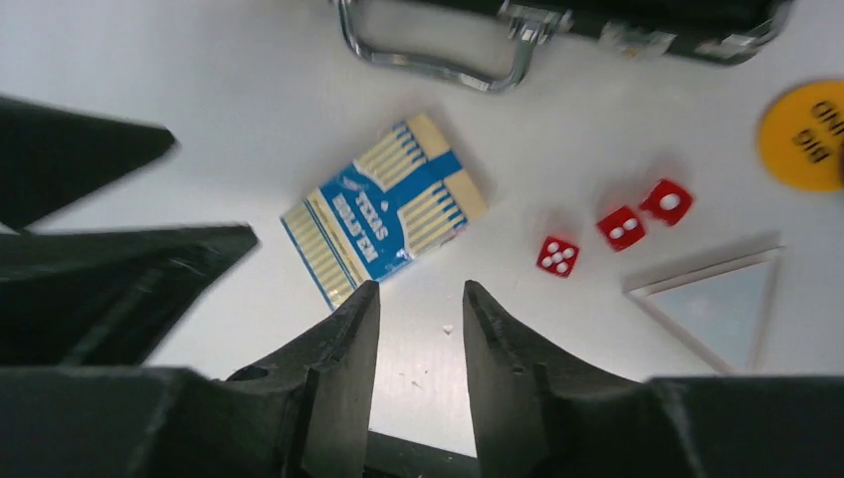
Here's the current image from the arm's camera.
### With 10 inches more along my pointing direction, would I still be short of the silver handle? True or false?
False

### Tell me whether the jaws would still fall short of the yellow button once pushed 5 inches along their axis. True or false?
False

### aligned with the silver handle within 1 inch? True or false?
False

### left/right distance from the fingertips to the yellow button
Right by 6.7 inches

